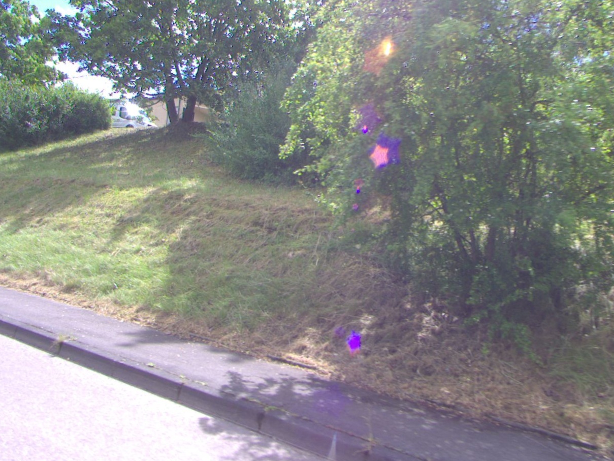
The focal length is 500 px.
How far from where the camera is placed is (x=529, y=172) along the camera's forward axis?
251 inches

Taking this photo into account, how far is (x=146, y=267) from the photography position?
9.42 meters

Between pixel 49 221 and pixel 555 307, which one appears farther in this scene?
pixel 49 221

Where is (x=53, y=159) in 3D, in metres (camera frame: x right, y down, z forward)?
(-10.24, -2.71, 21.48)

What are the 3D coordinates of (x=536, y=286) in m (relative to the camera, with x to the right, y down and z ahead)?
(2.82, 0.66, 5.93)

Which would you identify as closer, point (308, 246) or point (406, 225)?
point (406, 225)

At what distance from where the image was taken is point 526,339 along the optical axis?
5372 mm

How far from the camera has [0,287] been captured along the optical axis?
983cm

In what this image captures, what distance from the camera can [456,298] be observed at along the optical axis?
21.4 ft

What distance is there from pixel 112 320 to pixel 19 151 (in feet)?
72.4

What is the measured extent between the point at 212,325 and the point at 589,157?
5184mm

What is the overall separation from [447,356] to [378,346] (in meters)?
0.86

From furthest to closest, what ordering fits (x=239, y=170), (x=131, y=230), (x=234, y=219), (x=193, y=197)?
(x=239, y=170) > (x=193, y=197) > (x=131, y=230) > (x=234, y=219)

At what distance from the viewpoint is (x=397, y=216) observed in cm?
613

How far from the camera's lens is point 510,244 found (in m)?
6.06

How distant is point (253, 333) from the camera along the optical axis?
22.6 feet

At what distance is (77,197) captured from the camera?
1396cm

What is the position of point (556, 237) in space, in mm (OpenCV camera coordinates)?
(3050, 83, 5892)

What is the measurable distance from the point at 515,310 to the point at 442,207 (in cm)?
162

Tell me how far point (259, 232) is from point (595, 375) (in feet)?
20.9

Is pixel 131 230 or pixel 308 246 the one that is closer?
pixel 308 246

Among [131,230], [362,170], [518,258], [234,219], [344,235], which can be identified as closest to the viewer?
[362,170]

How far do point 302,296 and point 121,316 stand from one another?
2875 millimetres
